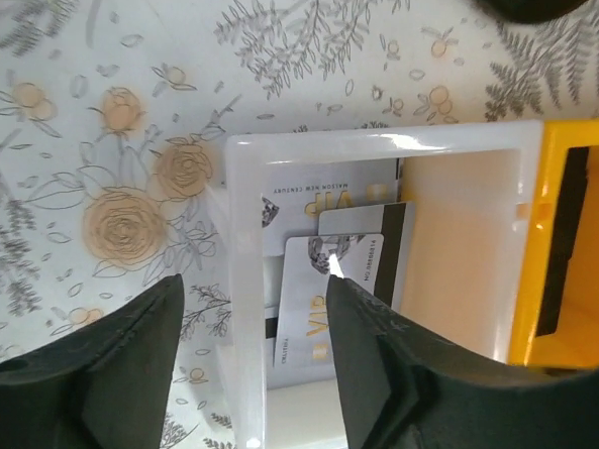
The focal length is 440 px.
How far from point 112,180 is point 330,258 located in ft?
0.388

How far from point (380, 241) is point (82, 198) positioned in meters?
0.155

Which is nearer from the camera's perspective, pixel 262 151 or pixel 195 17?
pixel 262 151

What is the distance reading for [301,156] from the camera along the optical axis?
145 millimetres

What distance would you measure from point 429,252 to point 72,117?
186 mm

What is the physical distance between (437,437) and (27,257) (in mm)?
201

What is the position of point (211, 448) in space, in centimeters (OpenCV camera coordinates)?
(-5.3, 13.6, 25.6)

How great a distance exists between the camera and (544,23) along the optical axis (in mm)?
237

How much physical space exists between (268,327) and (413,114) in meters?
0.142

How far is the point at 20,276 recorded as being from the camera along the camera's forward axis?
0.646 feet

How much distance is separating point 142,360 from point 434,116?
20.6 cm

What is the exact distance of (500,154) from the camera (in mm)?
180

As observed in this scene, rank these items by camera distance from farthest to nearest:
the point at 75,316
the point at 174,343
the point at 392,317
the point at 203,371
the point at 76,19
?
the point at 203,371
the point at 75,316
the point at 76,19
the point at 174,343
the point at 392,317

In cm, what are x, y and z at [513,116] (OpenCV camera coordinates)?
(12.3, -6.2, 26.1)

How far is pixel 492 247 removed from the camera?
7.51 inches

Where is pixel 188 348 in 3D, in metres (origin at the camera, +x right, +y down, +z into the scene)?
(-0.061, 0.069, 0.234)

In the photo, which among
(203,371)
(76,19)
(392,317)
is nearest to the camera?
(392,317)

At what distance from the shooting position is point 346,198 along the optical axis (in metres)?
0.229

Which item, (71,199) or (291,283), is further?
(291,283)

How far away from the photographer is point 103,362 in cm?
7.3

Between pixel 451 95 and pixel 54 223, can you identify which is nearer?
pixel 54 223

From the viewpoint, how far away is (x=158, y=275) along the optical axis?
0.716 feet

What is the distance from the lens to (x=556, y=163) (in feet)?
0.579
